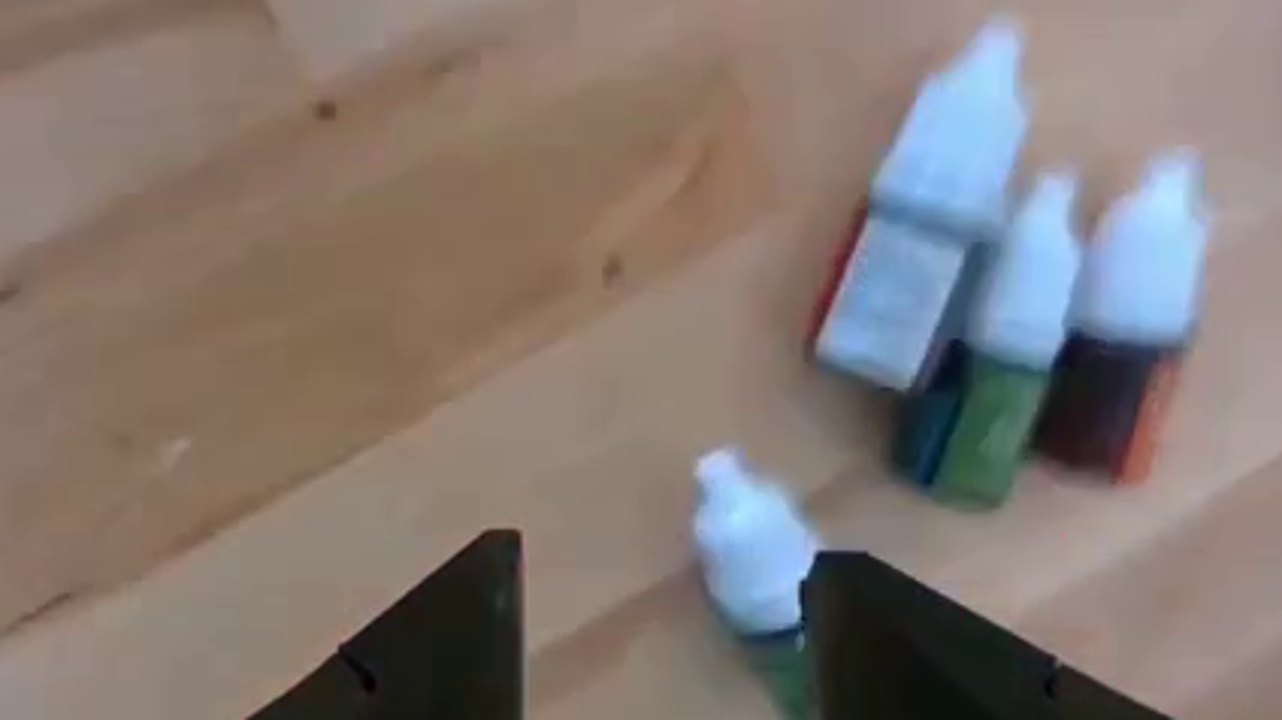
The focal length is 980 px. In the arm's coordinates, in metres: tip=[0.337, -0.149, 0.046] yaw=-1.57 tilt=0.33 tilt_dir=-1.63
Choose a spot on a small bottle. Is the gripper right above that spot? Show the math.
Small bottle: pixel (1138, 297)
Spot straight below the gripper: (575, 455)
Error right in the picture ≈ 0.078 m
Error up in the picture ≈ 0.022 m
Picture right, in the arm's axes = (cos(yaw), sin(yaw)) = (cos(-1.57), sin(-1.57)) = (0.001, -1.000)
Picture up, in the arm's axes = (-sin(yaw), cos(yaw)) = (1.000, 0.001)
Move = error right × picture right + error up × picture up = 0.078 × (0.001, -1.000) + 0.022 × (1.000, 0.001) = (0.022, -0.078) m
Goal = tip + move = (0.337, -0.149) + (0.022, -0.078) = (0.359, -0.227) m
Length of the move = √(0.022² + (-0.078)²) = 0.081 m
Lined up (within 0.02 m)? 0.081 ≥ 0.02, so no
